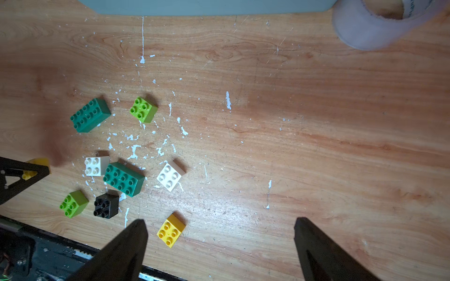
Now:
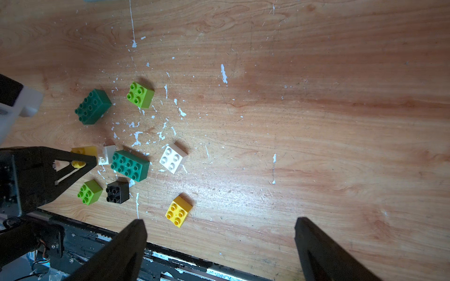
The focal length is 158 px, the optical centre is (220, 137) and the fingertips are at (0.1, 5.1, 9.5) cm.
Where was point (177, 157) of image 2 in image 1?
[176, 175]
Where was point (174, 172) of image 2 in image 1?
[170, 190]
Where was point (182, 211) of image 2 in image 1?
[175, 230]
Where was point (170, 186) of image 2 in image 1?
[164, 203]
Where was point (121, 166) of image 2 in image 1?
[114, 179]
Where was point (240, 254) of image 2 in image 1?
[229, 278]
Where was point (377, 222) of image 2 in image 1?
[358, 251]
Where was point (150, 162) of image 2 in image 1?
[145, 177]
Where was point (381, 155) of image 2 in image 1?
[363, 189]
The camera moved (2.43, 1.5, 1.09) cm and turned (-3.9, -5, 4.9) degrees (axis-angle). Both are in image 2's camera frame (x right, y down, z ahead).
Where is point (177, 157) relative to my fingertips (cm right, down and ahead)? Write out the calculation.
Match in image 1: (176, 175)
Lens distortion: small
Corrected for the turn = (176, 175) rotated by (3.9, 5, -4.9) degrees = (194, 166)
Shift in x = 194 - 177 = 17 px
Pixels from centre = 194 - 220 = -26 px
Depth = (focal length × move right - pixels from centre × move ahead) / shift = (158 × 2.43 - (-26) × 1.09) / 17 = (383.94 - (-28.34)) / 17 = 412.28 / 17 = 24.3 cm
Right of the camera ≈ -6.5 cm
Down from the camera ≈ 2.9 cm
Offset = (right, down, depth) - fingertips = (-6.5, 2.9, 24.3) - (0.1, 5.1, 9.5) = (-6.6, -2.2, 14.8) cm
Between the fingers? no
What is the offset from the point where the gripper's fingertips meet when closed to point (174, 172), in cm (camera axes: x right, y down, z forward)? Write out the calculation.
Match in image 1: (170, 190)
Lens distortion: small
Corrected for the turn = (170, 190) rotated by (3.9, 5, -4.9) degrees = (190, 181)
Shift in x = 190 - 174 = 16 px
Pixels from centre = 190 - 220 = -30 px
Depth = (focal length × move right - pixels from centre × move ahead) / shift = (158 × 2.43 - (-30) × 1.09) / 16 = (383.94 - (-32.7)) / 16 = 416.64 / 16 = 26.0 cm
Right of the camera ≈ -7.6 cm
Down from the camera ≈ 5.5 cm
Offset = (right, down, depth) - fingertips = (-7.6, 5.5, 26.0) - (0.1, 5.1, 9.5) = (-7.7, 0.4, 16.5) cm
Between the fingers? no
